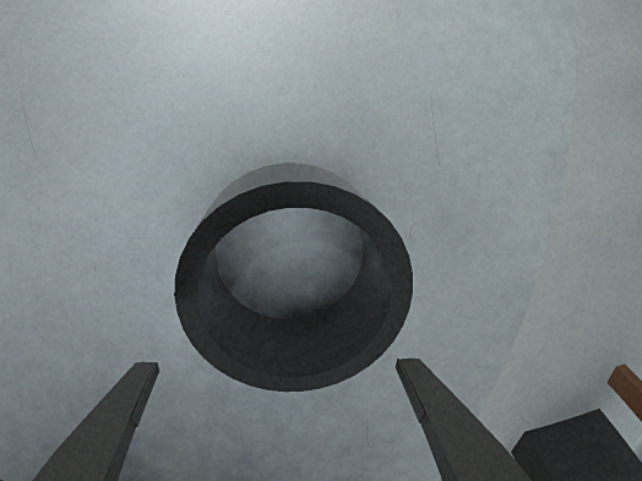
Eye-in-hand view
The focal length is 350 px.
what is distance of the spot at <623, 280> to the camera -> 58.2 inches
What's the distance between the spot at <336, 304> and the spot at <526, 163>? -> 5.4 inches
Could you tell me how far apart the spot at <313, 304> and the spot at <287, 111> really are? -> 4.0 inches
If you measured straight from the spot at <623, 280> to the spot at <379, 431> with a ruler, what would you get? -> 82.6 inches
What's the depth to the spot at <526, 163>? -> 6.9 inches
